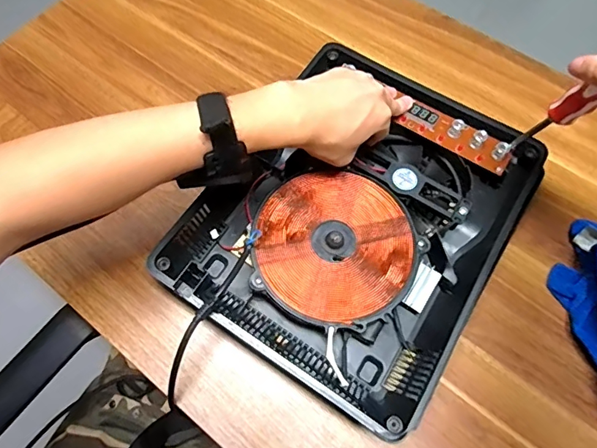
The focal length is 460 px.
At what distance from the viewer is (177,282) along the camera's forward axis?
43.1cm

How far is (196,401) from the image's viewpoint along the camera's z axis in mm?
443

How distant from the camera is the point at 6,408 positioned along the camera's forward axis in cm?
50.7

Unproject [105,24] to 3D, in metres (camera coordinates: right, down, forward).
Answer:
(-0.271, -0.278, 0.616)

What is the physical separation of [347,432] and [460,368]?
12.5cm

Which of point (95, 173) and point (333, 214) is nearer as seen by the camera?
point (95, 173)

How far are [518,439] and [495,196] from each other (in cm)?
23.3

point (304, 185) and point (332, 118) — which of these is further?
point (304, 185)

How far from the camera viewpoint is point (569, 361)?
18.66 inches

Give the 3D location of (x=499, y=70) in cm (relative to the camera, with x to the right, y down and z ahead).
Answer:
(26.5, -20.3, 61.8)

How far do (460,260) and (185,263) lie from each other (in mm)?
278

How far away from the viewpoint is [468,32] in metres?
0.648

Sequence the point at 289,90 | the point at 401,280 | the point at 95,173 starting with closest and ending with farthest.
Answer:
the point at 95,173 → the point at 289,90 → the point at 401,280

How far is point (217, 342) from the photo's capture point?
0.463m

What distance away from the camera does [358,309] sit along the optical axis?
427 mm

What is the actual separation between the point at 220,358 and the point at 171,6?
48.6cm

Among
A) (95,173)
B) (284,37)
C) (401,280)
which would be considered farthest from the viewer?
(284,37)

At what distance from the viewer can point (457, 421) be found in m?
0.445

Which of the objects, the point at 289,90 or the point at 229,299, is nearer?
the point at 289,90

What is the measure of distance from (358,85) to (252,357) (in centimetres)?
27.6

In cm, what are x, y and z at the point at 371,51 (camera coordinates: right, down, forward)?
(10.0, -23.8, 63.1)

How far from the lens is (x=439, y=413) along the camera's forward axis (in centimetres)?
44.7
